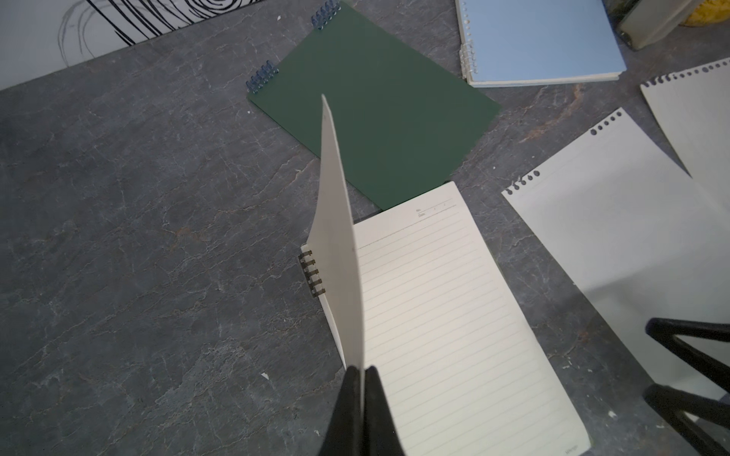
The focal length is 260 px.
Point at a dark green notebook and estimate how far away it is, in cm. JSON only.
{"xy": [411, 116], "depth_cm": 31.5}
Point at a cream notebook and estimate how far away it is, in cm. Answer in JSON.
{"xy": [477, 398], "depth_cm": 24.0}
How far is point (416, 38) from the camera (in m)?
0.343
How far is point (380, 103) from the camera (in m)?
0.322
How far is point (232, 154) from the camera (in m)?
0.316
